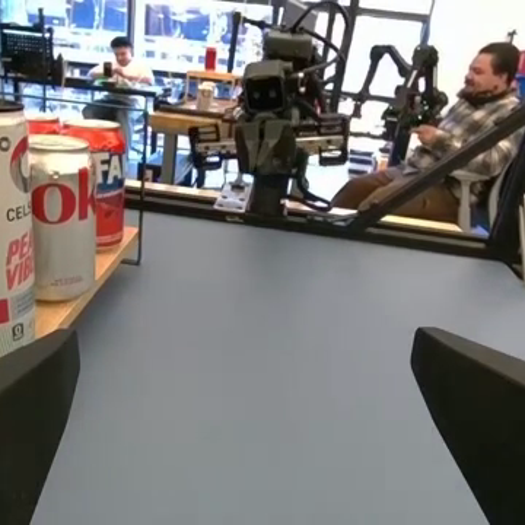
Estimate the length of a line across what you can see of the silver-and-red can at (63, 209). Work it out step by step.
Physical span ≈ 12.3 cm
Endpoints: (61, 136), (67, 300)
Apparent span = √((67 − 61)² + (300 − 136)²) = 164 px
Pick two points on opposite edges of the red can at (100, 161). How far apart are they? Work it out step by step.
Physical span ≈ 12.2 cm
Endpoints: (88, 120), (123, 234)
Apparent span = √((123 − 88)² + (234 − 120)²) = 119 px
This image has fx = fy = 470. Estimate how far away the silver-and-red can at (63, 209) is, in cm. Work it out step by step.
Depth = focal length × physical span / apparent span = 470 × 12.3 / 164 = 35.2 cm
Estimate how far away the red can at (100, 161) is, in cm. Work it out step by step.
Depth = focal length × physical span / apparent span = 470 × 12.2 / 119 = 48.2 cm
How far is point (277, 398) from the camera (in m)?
0.373
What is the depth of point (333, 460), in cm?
31.9
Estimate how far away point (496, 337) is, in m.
0.508
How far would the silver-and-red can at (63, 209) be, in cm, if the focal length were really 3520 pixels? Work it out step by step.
Depth = focal length × physical span / apparent span = 3520 × 12.3 / 164 = 264.0 cm
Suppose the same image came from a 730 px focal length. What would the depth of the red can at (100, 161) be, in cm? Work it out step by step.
Depth = focal length × physical span / apparent span = 730 × 12.2 / 119 = 74.8 cm
